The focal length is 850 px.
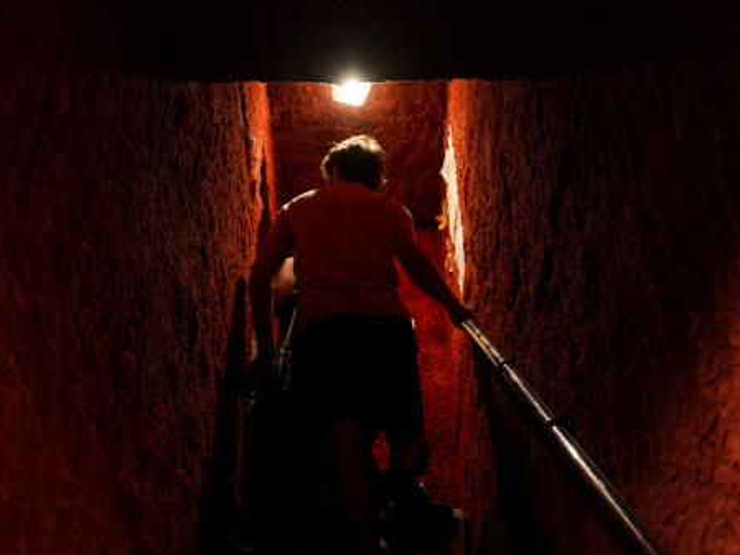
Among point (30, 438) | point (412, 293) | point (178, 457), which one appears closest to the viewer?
point (30, 438)

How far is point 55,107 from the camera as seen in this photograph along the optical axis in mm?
1261

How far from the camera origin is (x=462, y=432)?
159 inches

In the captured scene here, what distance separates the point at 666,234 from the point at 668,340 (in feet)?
0.54

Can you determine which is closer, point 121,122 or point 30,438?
point 30,438

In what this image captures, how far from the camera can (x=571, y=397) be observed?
1.93 metres

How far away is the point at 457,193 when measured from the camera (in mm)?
4248

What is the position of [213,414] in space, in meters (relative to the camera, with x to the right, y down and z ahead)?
(-0.47, 0.42, 2.56)

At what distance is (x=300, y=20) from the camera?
1490 millimetres

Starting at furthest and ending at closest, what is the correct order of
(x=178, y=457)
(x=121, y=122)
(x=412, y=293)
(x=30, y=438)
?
(x=412, y=293), (x=178, y=457), (x=121, y=122), (x=30, y=438)

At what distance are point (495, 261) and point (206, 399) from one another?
1.19 m

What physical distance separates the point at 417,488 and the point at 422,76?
4.67 ft

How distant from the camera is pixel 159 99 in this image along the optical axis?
77.4 inches

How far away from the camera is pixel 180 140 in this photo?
2276 mm

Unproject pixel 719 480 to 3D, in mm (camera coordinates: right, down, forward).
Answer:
(461, 268, 1095)

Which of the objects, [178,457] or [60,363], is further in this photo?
[178,457]

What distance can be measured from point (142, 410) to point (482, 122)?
2.20m

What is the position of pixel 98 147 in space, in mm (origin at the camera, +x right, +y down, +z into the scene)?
(-463, -219, 1480)

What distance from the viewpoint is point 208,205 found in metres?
2.70

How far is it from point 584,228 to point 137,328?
0.96m

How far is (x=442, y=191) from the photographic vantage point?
17.0 feet

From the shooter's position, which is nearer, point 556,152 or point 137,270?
point 137,270

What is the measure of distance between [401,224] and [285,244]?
37cm
